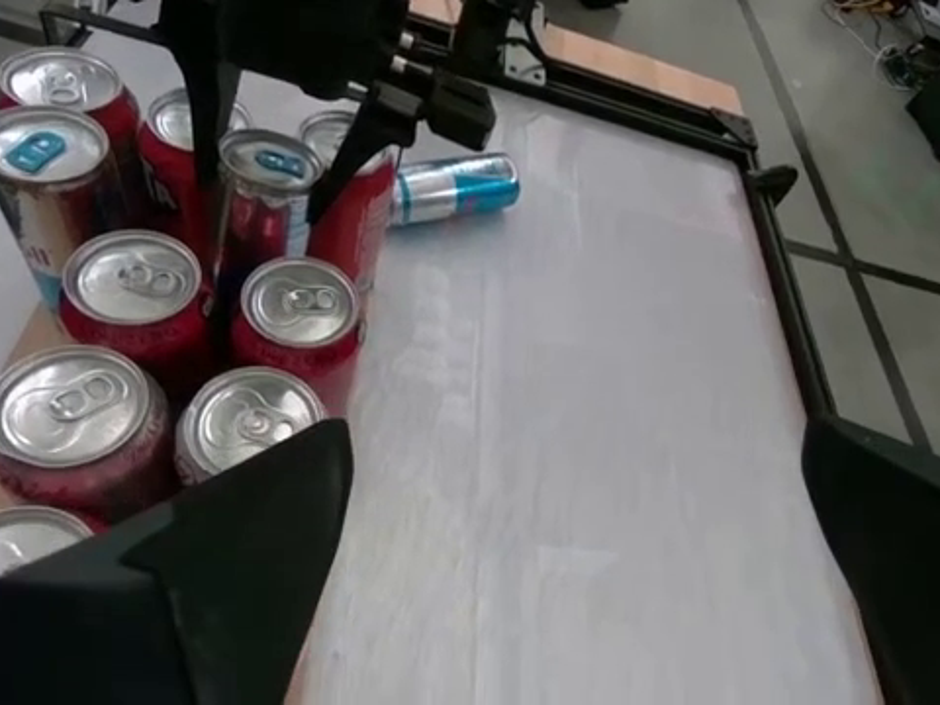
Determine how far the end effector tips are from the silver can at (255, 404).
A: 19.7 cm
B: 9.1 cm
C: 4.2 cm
A

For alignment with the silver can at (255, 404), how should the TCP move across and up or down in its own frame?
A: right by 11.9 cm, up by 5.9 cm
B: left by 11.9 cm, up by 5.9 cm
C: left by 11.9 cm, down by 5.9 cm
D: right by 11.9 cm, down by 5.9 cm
C

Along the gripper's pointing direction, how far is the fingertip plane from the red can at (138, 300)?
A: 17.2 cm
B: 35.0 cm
A

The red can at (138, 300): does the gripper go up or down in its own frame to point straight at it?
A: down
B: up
A

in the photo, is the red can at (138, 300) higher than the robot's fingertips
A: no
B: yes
B

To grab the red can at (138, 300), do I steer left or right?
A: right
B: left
B

